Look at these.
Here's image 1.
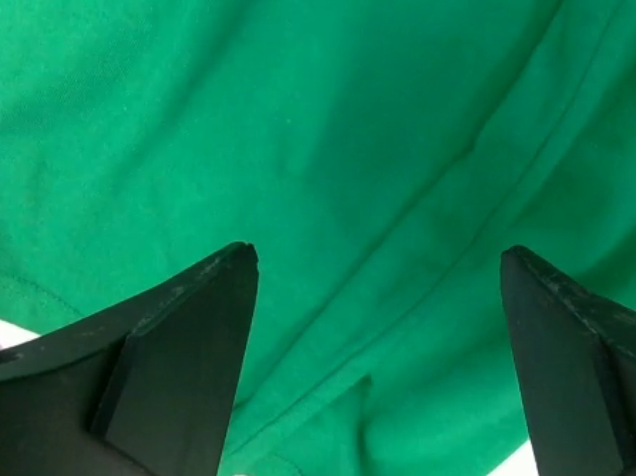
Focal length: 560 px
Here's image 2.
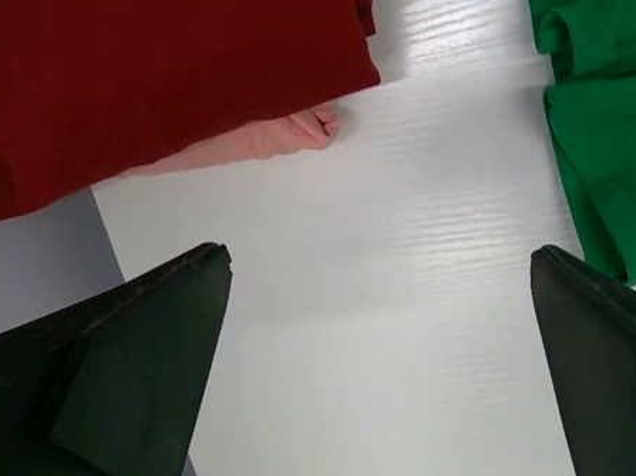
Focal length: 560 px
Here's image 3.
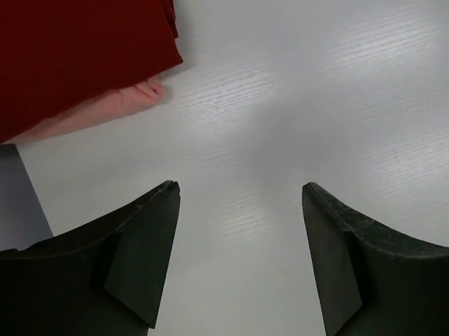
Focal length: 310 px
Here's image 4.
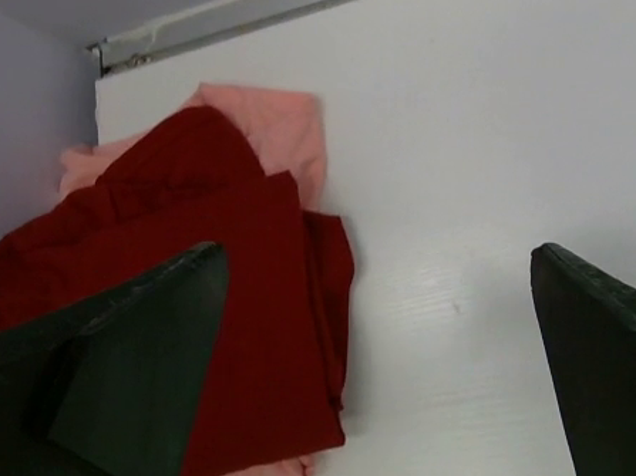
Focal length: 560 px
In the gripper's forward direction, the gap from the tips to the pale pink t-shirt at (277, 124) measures 21.8 cm.
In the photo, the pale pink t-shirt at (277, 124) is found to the left of the gripper.
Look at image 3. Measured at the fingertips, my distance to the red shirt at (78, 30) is 18.8 cm.
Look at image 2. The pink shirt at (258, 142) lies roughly 14.7 cm from the fingertips.
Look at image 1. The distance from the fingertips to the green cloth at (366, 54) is 5.3 cm.
